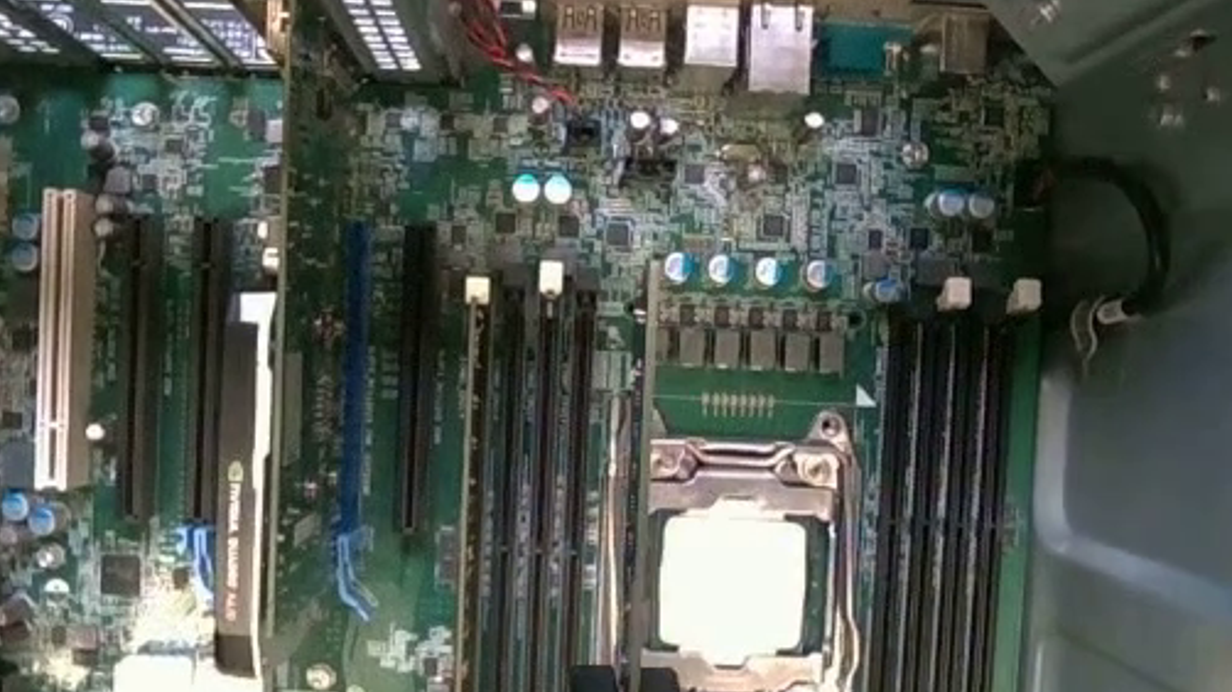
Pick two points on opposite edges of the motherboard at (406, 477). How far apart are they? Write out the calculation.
Physical size ≈ 30.7 cm
Opposite edges: (1, 477), (1029, 477)
Size in the image = 1029 − 1 = 1028 px
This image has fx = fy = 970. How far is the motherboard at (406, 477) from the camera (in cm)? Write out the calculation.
Distance = focal length × physical size ÷ size in the image = 970 × 30.7 ÷ 1028 = 29.0 cm
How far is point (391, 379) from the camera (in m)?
0.289
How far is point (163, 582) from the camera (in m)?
0.291
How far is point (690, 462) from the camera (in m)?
0.287
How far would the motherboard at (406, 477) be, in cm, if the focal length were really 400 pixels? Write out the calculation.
Distance = focal length × physical size ÷ size in the image = 400 × 30.7 ÷ 1028 = 11.9 cm
